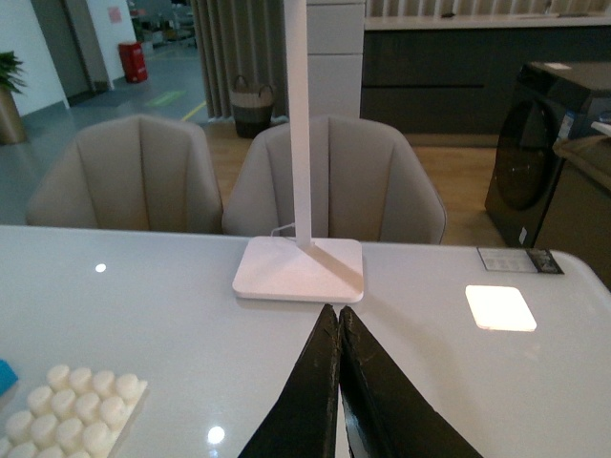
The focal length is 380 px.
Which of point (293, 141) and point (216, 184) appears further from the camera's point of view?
point (216, 184)

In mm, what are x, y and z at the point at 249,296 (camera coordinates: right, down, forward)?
(-93, 104, 628)

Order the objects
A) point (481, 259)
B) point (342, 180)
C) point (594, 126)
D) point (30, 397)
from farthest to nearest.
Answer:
point (594, 126) → point (342, 180) → point (481, 259) → point (30, 397)

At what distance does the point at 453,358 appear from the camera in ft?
1.747

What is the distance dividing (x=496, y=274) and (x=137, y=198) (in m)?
0.853

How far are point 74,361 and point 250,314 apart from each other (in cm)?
25.1

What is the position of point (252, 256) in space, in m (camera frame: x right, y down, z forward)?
(-0.098, 0.042, 0.702)

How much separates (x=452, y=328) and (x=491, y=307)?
0.087m

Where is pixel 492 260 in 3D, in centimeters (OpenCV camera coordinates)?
(34.6, 5.1, 70.3)

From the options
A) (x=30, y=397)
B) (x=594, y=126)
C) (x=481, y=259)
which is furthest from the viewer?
(x=594, y=126)

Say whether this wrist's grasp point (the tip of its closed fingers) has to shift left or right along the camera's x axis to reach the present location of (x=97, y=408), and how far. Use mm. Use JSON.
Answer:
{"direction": "left", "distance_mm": 245}

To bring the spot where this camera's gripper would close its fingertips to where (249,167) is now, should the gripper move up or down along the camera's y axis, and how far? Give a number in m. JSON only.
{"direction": "up", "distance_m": 0.177}

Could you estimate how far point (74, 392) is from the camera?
44.7cm

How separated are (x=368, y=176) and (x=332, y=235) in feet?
0.590

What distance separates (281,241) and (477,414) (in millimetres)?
431

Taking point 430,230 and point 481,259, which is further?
point 430,230

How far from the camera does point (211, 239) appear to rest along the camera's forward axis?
0.791m

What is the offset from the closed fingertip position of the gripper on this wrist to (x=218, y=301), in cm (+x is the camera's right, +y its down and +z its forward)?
(-15.5, 9.1, 53.9)

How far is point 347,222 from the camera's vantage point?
0.962 metres

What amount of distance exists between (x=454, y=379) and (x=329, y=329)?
0.489 metres

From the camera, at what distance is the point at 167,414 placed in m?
0.450

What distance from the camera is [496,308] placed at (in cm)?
61.1

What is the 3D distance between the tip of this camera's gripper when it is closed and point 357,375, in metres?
0.026

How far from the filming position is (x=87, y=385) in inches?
17.84

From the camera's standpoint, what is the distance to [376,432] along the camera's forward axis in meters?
0.066

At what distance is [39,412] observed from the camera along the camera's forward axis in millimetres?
429
